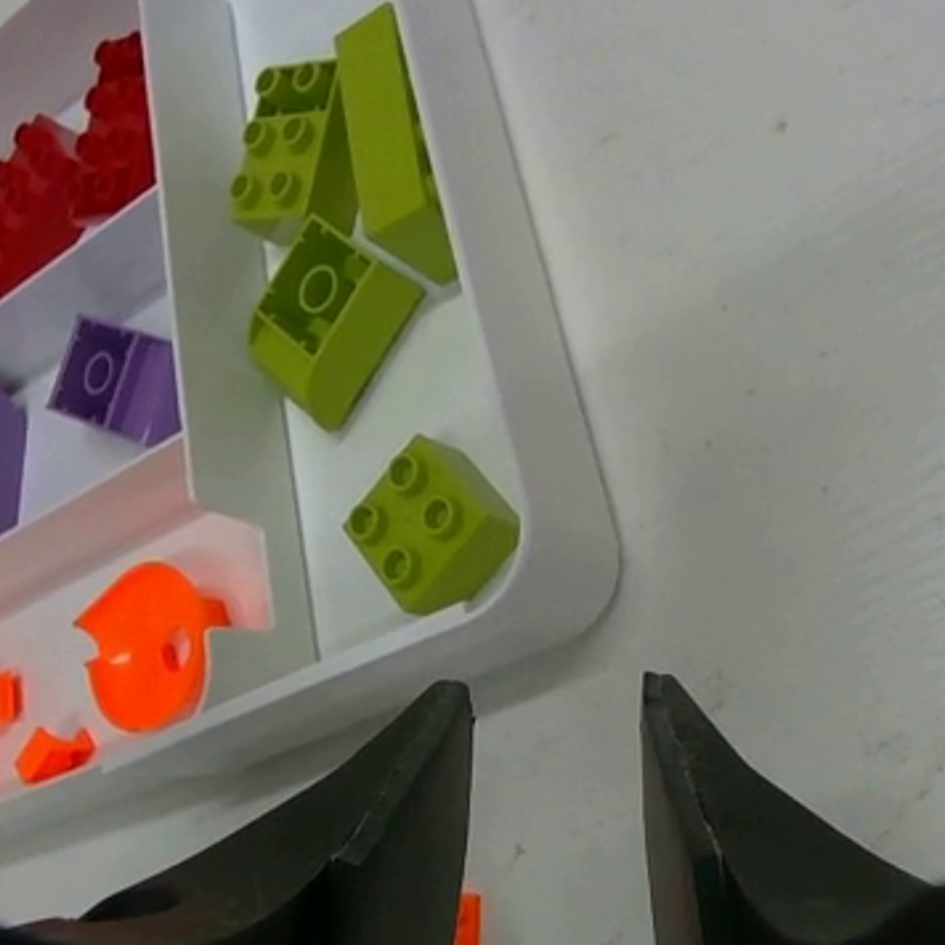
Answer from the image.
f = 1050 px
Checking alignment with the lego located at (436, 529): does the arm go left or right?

left

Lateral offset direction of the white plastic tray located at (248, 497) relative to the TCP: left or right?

left

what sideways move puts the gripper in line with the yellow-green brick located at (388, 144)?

left by 44 mm

